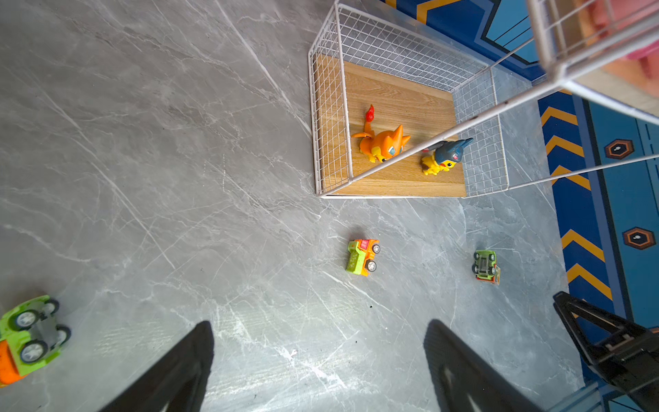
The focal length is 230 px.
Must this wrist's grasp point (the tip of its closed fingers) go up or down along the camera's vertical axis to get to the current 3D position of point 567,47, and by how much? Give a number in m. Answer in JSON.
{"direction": "up", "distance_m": 0.108}

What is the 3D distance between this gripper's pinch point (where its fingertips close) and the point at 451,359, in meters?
0.05

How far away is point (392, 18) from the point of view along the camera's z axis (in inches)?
17.28

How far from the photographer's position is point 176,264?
232mm

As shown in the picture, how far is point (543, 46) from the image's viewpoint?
0.319ft

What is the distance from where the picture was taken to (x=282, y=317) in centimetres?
26.8

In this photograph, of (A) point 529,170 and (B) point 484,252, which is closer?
(B) point 484,252

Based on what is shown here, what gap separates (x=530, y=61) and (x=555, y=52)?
0.75 metres

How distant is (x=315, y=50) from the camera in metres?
0.33

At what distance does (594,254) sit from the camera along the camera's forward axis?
574 mm

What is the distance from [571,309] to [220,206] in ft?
1.59

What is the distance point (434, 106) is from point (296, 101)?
0.26 meters

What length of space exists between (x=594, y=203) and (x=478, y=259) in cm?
43.8

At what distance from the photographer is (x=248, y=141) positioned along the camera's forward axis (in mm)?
280

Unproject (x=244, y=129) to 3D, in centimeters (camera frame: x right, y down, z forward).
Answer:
(-9.3, -8.2, 27.9)

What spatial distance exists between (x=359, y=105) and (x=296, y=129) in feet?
0.36

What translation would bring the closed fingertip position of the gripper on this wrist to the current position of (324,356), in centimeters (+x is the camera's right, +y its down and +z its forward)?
(0.5, 12.6, 18.8)

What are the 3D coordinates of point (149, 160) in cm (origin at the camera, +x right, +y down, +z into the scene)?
(-17.4, -3.9, 23.4)

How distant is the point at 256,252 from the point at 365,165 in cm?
18.8

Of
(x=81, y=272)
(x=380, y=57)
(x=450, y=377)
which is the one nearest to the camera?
(x=450, y=377)

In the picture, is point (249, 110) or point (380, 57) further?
point (380, 57)

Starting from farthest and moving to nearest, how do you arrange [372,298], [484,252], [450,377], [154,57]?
1. [484,252]
2. [372,298]
3. [154,57]
4. [450,377]

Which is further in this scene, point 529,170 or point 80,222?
point 529,170

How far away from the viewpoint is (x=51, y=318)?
0.19m

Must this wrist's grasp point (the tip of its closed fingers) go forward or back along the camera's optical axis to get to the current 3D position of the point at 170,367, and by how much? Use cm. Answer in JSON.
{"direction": "back", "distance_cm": 2.5}

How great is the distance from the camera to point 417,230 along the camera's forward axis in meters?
0.38

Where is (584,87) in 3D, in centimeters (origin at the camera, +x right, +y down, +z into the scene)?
(11.9, -4.8, 10.5)
